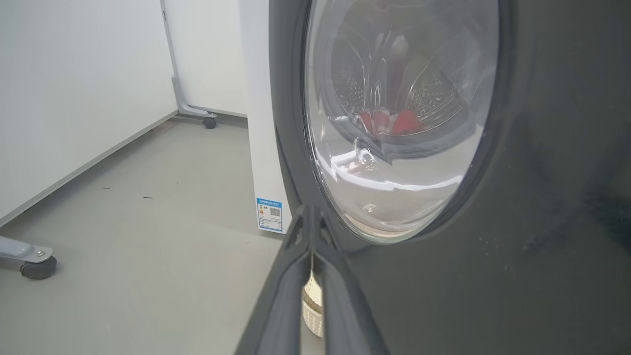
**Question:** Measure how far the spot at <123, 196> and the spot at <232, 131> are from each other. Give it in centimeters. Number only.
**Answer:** 56

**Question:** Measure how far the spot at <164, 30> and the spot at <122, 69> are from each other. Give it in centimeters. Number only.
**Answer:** 29

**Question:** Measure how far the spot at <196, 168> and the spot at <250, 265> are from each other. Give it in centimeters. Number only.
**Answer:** 49

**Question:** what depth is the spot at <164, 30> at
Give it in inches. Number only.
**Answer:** 38

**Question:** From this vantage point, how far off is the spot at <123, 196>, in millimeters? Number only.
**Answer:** 728

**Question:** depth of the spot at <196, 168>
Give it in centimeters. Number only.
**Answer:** 88

